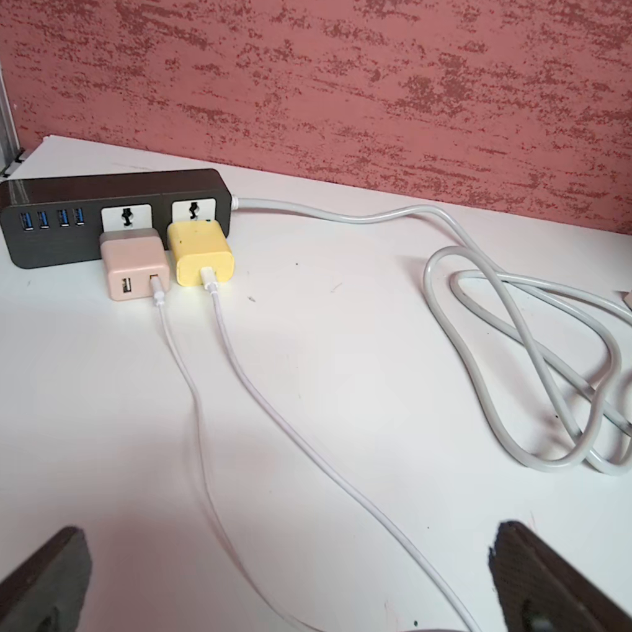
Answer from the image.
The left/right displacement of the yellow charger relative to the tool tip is 6.9 cm to the left.
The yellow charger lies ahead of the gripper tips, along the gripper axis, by 23.7 cm.
